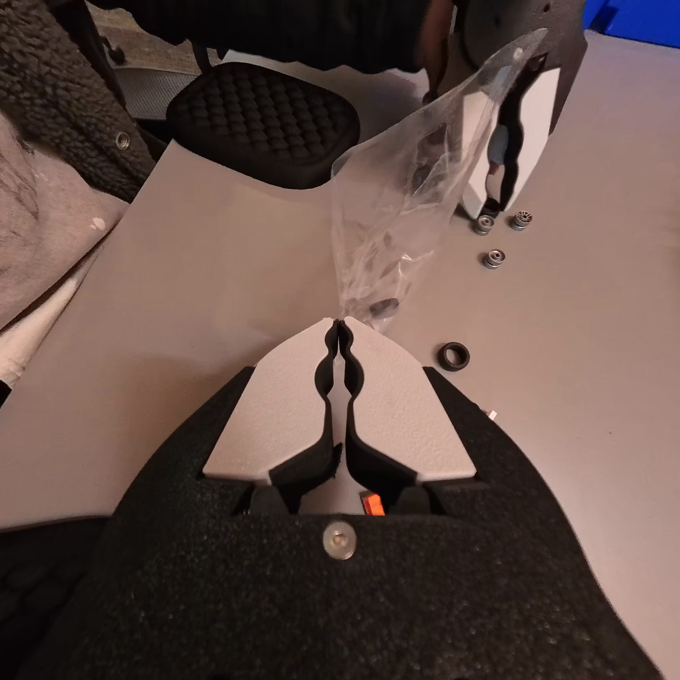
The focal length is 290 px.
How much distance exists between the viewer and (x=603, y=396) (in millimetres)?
209

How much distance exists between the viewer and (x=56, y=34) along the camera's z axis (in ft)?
0.61

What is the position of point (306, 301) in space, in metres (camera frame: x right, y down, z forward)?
(-0.027, -0.031, 0.229)

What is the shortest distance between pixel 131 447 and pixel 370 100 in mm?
403

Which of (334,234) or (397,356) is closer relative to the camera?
(397,356)

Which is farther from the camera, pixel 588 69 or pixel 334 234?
pixel 588 69

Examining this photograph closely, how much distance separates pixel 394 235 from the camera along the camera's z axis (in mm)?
171

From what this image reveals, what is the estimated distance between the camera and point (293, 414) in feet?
0.26

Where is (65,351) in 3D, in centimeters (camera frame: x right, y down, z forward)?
(-20.0, 0.8, 20.8)

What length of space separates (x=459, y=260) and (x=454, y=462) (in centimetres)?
22.0

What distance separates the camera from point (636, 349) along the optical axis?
223mm

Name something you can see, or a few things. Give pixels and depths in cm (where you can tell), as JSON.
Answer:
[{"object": "loose tyre", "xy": [455, 355], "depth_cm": 21.8}, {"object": "hubs", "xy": [494, 259], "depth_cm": 24.1}, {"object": "pale cloth", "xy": [44, 228], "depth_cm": 20.1}, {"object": "clear plastic bag", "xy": [397, 206]}]

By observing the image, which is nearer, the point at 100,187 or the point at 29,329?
the point at 29,329

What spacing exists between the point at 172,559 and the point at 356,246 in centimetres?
15.9

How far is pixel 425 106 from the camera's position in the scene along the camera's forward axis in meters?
0.23

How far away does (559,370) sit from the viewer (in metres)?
0.21

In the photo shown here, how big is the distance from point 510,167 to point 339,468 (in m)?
0.27

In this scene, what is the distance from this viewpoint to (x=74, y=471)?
18.1 cm
